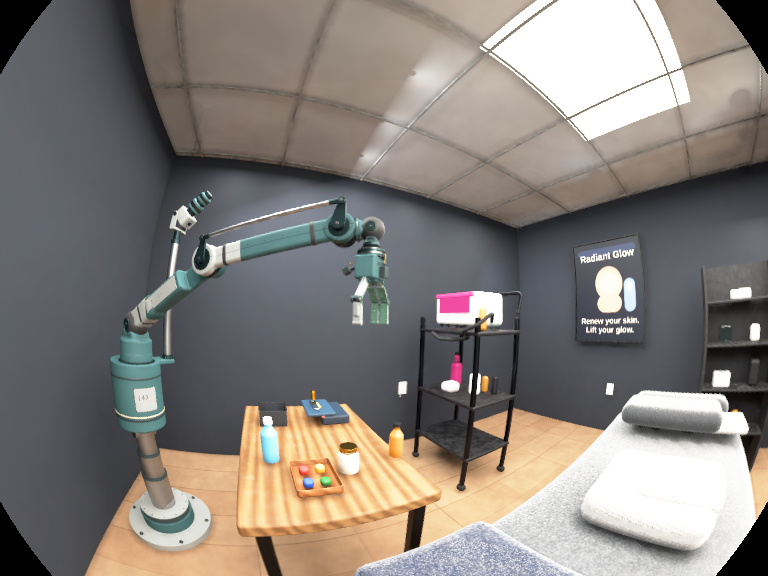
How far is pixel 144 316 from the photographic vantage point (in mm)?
821

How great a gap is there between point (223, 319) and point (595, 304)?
3.768 meters

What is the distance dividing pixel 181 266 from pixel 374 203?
1.919 m

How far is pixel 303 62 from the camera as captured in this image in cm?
106.0

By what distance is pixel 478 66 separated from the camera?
3.432ft

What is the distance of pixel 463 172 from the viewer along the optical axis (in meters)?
2.272

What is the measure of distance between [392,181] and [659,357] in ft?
11.235

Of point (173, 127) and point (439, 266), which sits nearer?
point (173, 127)

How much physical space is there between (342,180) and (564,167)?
215.4 cm

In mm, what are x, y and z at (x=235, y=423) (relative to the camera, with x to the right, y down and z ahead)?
(-1281, 1169, 1827)

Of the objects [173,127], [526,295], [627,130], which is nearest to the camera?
[627,130]

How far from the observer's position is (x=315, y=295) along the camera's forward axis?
7.408ft

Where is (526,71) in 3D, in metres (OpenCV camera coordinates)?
(0.801, -1.217, 0.979)

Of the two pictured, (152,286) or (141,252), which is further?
(152,286)

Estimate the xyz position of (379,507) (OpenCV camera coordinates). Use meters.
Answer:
(-0.012, 0.604, 0.553)

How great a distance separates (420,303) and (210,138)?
8.356 ft

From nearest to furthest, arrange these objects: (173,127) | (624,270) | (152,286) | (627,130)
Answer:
1. (627,130)
2. (173,127)
3. (152,286)
4. (624,270)

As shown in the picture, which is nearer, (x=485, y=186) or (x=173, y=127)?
(x=173, y=127)

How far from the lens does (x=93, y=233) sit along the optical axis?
789 millimetres

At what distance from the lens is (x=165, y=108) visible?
1.127 meters

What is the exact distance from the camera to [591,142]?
1419 millimetres

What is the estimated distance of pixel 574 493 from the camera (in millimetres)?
541

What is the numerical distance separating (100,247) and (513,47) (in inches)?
98.89
